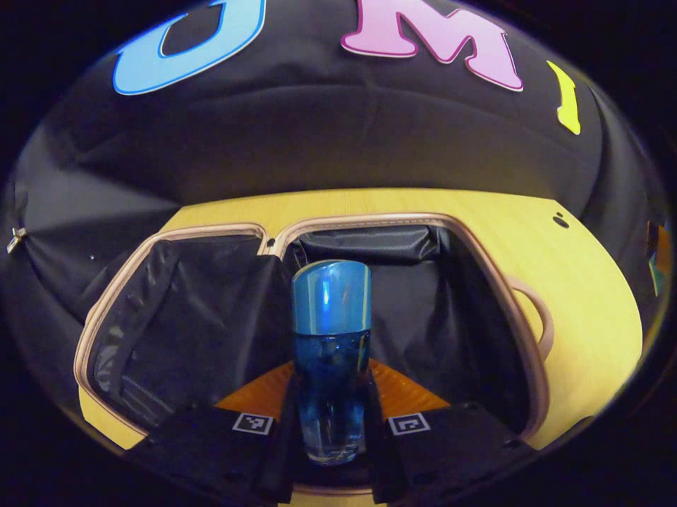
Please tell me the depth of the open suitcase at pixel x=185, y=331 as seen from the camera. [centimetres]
17.6 cm
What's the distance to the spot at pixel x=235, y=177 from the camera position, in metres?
0.414 m
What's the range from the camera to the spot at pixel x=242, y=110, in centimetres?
27.3 cm
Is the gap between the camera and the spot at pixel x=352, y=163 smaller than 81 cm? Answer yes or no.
yes
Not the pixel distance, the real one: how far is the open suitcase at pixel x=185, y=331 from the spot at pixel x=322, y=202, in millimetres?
360 mm
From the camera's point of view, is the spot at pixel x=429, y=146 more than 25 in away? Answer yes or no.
no
